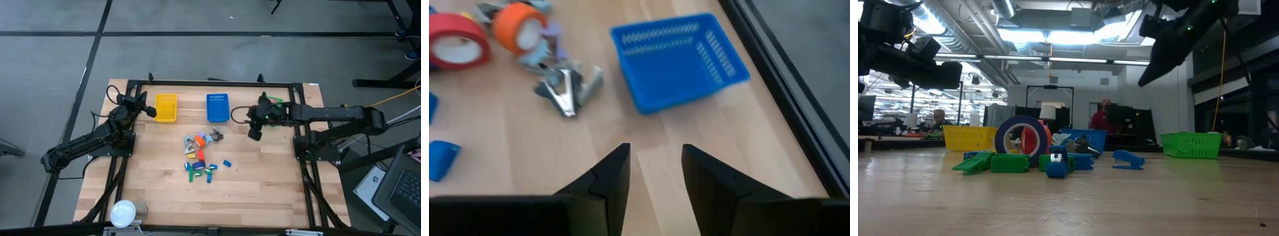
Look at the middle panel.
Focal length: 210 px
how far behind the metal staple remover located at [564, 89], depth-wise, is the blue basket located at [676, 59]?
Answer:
Around 4.8 centimeters.
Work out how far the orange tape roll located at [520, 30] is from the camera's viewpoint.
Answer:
Around 24.6 centimeters.
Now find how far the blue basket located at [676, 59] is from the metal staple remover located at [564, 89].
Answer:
Around 16.9 centimeters.
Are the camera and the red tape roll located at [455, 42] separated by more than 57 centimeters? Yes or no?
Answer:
No.
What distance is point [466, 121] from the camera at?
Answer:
Around 24.4 centimeters.
